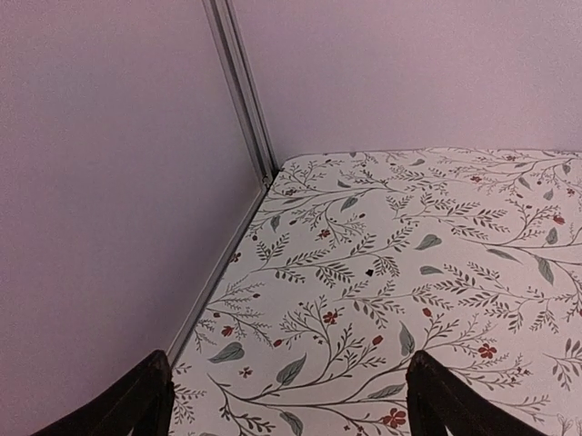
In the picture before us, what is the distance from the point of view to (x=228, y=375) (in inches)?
9.25

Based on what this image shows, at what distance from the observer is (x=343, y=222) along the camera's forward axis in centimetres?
36.1

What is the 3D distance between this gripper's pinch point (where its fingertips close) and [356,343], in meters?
0.16

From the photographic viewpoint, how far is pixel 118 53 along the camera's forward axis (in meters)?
0.24

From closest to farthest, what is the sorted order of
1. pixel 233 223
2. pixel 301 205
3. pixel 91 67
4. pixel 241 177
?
1. pixel 91 67
2. pixel 301 205
3. pixel 233 223
4. pixel 241 177

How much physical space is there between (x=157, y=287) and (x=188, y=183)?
0.13 meters

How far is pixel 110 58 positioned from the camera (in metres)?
0.23

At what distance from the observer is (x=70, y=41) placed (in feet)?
0.62

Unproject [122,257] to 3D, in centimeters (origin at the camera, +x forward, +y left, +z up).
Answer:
(25.9, 15.5, -4.1)

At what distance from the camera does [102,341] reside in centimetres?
22.5

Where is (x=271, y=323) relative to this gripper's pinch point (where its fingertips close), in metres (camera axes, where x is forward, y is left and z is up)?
(0.178, 0.016, -0.048)

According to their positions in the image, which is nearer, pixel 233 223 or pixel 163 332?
pixel 163 332

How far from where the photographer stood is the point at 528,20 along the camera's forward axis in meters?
0.27

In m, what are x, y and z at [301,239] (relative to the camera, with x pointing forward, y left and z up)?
(0.354, -0.015, -0.030)

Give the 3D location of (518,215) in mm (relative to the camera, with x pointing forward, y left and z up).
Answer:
(291, -267, -3)

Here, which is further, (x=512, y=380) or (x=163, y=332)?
(x=163, y=332)

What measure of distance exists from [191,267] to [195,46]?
0.944ft

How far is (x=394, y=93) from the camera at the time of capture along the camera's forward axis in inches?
16.24

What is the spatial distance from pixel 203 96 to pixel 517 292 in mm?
427

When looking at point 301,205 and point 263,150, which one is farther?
point 263,150

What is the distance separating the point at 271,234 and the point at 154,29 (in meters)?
0.28

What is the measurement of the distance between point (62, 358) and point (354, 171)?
42.0cm

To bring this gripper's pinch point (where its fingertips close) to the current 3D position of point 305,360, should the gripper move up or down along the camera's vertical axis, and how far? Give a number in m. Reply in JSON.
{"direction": "down", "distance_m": 0.068}

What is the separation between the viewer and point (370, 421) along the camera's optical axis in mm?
180

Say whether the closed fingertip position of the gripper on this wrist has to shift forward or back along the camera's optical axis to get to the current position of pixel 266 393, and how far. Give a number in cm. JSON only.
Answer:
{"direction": "forward", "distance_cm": 12.3}

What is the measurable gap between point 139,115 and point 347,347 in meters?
0.29

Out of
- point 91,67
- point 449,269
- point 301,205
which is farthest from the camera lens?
point 301,205
